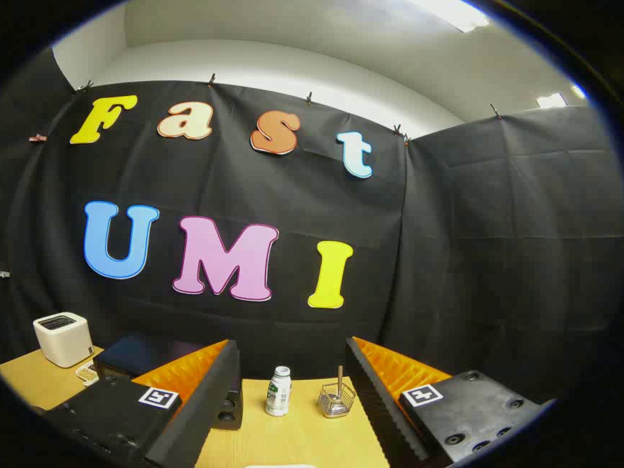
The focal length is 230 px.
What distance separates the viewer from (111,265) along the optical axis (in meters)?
0.609

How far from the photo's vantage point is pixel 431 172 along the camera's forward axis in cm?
108.3

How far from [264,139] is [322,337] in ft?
3.178

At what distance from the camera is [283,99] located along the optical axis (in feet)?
3.178

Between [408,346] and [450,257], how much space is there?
0.494 metres

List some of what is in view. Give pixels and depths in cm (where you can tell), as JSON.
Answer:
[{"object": "toaster oven", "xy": [138, 353]}, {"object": "white boxy appliance", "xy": [63, 339]}, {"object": "wooden table", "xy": [288, 437]}, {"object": "small white bottle", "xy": [279, 391], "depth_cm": 42.7}, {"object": "wire basket", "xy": [337, 401]}, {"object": "small dish", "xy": [86, 371]}]

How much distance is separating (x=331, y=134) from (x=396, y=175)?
1.339ft

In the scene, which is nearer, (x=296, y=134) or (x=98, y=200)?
(x=98, y=200)

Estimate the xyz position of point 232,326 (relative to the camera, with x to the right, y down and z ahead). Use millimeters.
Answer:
(-281, 383, 749)

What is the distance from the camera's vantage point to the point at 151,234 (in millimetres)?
689

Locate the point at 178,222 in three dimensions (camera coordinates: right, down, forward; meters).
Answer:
(-0.468, -0.049, 0.732)

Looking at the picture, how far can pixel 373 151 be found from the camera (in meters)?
1.117

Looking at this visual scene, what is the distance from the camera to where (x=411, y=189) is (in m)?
1.146

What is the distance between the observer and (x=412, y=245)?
3.478 ft

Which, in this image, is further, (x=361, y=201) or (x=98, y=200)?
(x=361, y=201)

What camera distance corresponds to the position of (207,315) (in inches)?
28.47

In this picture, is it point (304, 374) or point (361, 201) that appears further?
point (361, 201)

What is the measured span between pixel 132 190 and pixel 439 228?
4.265ft
